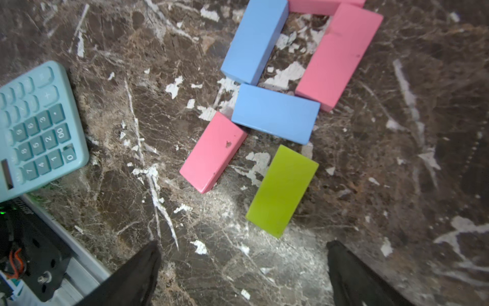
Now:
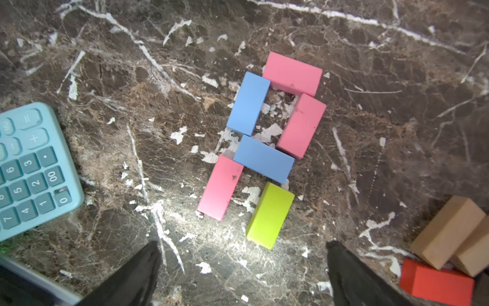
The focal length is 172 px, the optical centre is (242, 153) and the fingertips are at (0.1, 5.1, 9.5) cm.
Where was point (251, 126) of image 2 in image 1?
[254, 69]
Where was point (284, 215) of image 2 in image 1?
[300, 194]
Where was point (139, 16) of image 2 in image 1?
out of view
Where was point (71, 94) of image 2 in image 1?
[79, 51]
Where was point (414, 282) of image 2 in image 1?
out of view
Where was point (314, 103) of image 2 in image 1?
[361, 16]
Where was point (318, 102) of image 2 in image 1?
[369, 13]
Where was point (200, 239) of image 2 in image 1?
[196, 213]
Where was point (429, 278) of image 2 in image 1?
out of view
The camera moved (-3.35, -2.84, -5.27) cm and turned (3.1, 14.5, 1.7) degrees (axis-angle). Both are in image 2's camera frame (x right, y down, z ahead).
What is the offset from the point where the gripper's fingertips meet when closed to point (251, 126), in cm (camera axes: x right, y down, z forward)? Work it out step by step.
Match in image 1: (254, 69)
Lens distortion: small
Without the rotation = (254, 69) rotated by (-3.1, -14.5, -1.7) degrees = (208, 79)
Parallax in y = 79 − 126 = -47 px
Pixels from centre = 79 − 153 = -74 px
Depth = (focal length × move down − pixels from centre × move ahead) ÷ parallax = (172 × (-2.84) − (-74) × (-5.27)) ÷ (-47) = (-488.48 − 389.98) ÷ (-47) = -878.46 ÷ (-47) = 18.7 cm
Right of the camera ≈ 1.0 cm
Down from the camera ≈ -2.7 cm
Offset = (right, down, depth) − fingertips = (1.0, -2.7, 18.7) − (0.1, 5.1, 9.5) = (0.9, -7.8, 9.2) cm
Would the fingertips close on that exact spot? no
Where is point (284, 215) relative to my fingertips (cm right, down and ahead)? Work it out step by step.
Match in image 1: (300, 194)
Lens distortion: small
Without the rotation = (300, 194) rotated by (-3.1, -14.5, -1.7) degrees = (256, 201)
Parallax in x = 256 − 284 = -28 px
Pixels from centre = 256 − 242 = 14 px
Depth = (focal length × move right − pixels from centre × move ahead) ÷ parallax = (172 × (-3.35) − 14 × (-5.27)) ÷ (-28) = (-576.2 − (-73.78)) ÷ (-28) = -502.42 ÷ (-28) = 17.9 cm
Right of the camera ≈ 4.3 cm
Down from the camera ≈ 6.0 cm
Offset = (right, down, depth) − fingertips = (4.3, 6.0, 17.9) − (0.1, 5.1, 9.5) = (4.2, 0.9, 8.4) cm
Would the fingertips close on that exact spot? no
